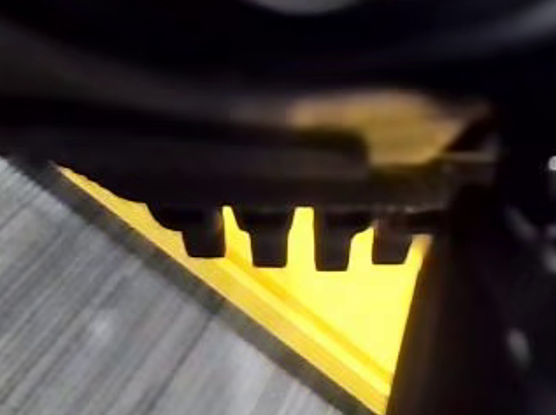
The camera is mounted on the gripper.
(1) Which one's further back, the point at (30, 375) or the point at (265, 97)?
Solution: That would be the point at (30, 375).
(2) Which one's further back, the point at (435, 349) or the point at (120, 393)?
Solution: That would be the point at (120, 393).
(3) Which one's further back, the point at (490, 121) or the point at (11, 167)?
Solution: That would be the point at (11, 167).
